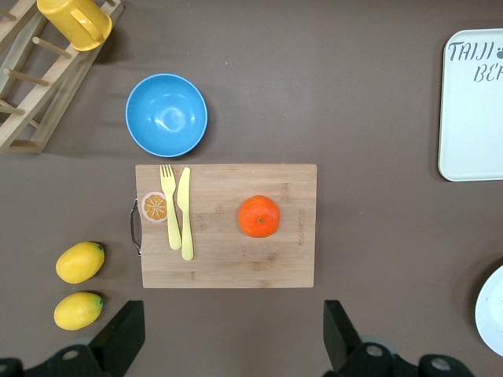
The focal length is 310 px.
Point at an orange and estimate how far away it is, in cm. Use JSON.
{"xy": [259, 215], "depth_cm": 50.2}
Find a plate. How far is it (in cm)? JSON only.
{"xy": [470, 149], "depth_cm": 55.8}
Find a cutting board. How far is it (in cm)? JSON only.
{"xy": [231, 259], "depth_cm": 57.5}
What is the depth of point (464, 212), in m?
0.577
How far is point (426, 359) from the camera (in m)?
0.099
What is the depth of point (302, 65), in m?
0.538
